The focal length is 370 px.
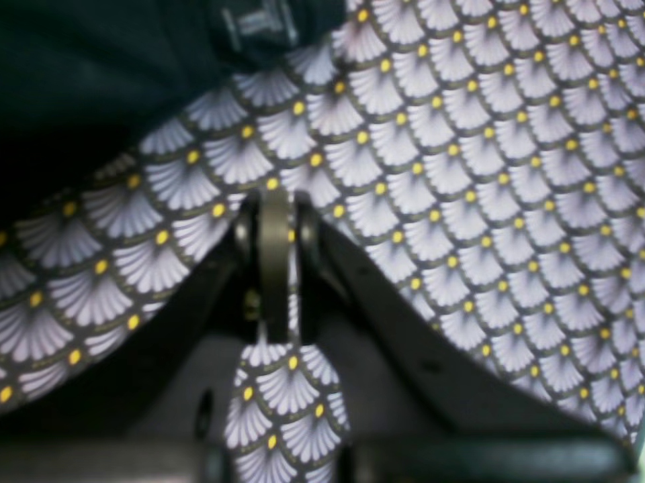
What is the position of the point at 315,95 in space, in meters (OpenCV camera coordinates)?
(-0.004, -0.074, 0.188)

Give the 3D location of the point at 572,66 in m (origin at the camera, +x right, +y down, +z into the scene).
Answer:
(0.163, -0.114, 0.255)

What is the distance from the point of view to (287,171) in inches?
7.25

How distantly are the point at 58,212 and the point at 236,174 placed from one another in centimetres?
7.8

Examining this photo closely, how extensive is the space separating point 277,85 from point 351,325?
14.5 centimetres

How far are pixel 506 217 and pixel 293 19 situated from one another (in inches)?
6.67

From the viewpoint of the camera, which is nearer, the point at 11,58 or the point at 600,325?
the point at 11,58

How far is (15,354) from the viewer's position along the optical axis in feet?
0.463

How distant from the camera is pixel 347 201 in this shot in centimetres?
19.7

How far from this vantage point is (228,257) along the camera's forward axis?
0.085 metres

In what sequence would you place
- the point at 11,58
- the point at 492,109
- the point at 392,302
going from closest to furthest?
1. the point at 392,302
2. the point at 11,58
3. the point at 492,109

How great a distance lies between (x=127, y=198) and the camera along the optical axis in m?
0.156

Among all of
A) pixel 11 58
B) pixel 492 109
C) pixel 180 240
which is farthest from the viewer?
pixel 492 109

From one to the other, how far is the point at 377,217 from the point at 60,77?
15.2 centimetres

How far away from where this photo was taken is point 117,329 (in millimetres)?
156

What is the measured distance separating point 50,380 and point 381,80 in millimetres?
214

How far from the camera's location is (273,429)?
7.25 inches

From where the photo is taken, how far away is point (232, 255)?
85mm

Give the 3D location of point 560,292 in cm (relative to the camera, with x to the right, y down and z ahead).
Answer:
(15.4, 3.3, 25.4)

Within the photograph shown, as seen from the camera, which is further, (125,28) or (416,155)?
(416,155)

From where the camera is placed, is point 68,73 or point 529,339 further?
point 529,339

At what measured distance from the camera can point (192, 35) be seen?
5.21 inches

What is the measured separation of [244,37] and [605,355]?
0.990 ft
